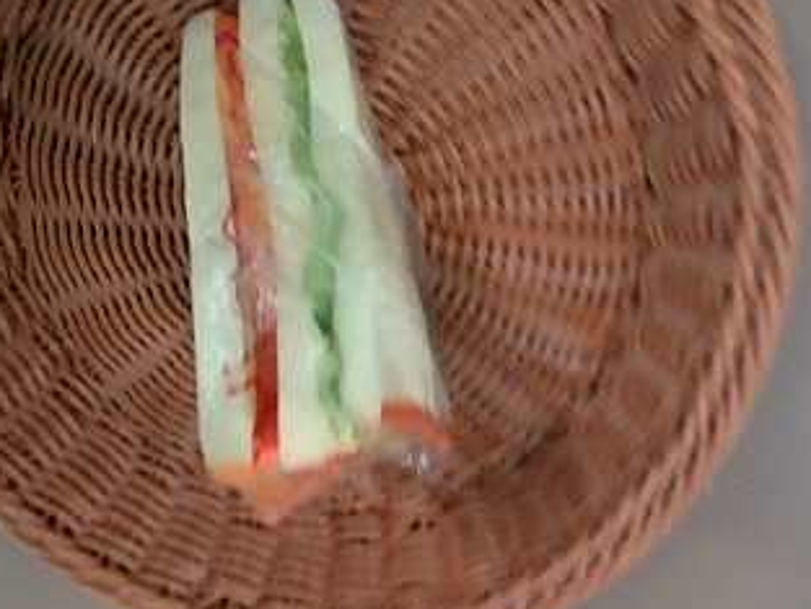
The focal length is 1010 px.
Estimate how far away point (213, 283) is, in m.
0.251
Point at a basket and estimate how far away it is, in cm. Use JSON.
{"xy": [633, 156], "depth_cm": 31.2}
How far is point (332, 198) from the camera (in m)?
0.256
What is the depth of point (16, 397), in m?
0.354
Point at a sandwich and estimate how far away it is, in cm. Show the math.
Location: (296, 263)
Opposite edges: (193, 267), (406, 220)
Size in the image = √((406 - 193)² + (267 - 220)²) = 218 px
Actual size ≈ 5.8 cm
Distance = focal length · actual size / size in the image = 1010 · 5.8 / 218 = 26.9 cm
